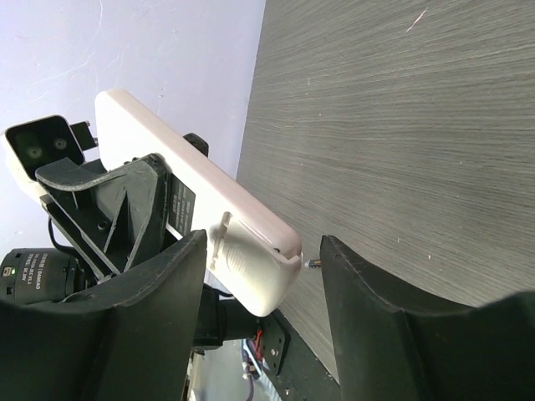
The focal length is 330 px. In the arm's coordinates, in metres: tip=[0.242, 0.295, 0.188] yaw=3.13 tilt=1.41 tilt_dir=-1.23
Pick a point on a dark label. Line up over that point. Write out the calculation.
Dark label: pixel (180, 210)
Spot straight below the gripper: (262, 239)
Offset right in the picture ~ -0.023 m
Offset up in the picture ~ 0.016 m
Picture right, in the arm's axes = (cos(yaw), sin(yaw)) = (cos(3.13), sin(3.13)) = (-1.000, 0.012)
Picture up, in the arm's axes = (-sin(yaw), cos(yaw)) = (-0.012, -1.000)
Move = offset right * picture right + offset up * picture up = -0.023 * (-1.000, 0.012) + 0.016 * (-0.012, -1.000) = (0.023, -0.016) m
New position = tip + move = (0.242, 0.295) + (0.023, -0.016) = (0.265, 0.279) m
Distance to move = sqrt(0.023**2 + (-0.016)**2) = 0.028 m
Already lined up (within 0.02 m)? 0.028 >= 0.02, so no
